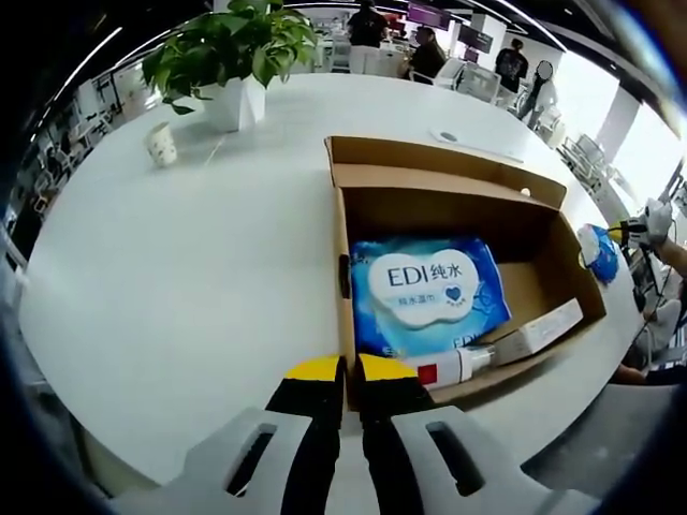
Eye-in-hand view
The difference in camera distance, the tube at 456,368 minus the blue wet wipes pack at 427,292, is -0.05 m.
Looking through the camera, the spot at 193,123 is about 0.44 m away.
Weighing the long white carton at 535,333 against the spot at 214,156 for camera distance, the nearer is the long white carton at 535,333.
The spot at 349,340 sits 0.11 m from the camera.
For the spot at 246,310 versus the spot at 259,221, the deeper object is the spot at 259,221.
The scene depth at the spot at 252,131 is 0.39 m.
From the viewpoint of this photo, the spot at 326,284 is 0.22 m away.
